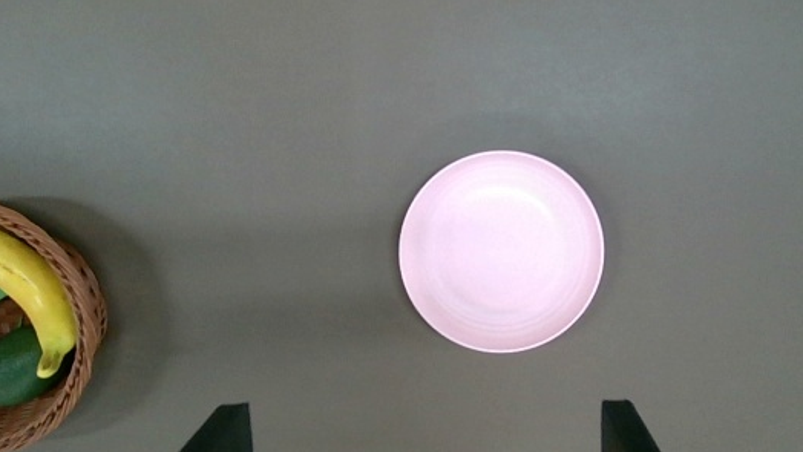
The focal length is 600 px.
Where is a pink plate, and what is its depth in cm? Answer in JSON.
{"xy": [501, 232], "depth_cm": 58.2}
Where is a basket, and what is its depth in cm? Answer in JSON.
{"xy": [5, 431], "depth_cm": 54.9}
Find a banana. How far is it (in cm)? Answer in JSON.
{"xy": [5, 259], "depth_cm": 51.8}
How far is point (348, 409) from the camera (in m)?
0.607
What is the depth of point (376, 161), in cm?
58.5
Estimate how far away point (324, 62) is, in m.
0.577
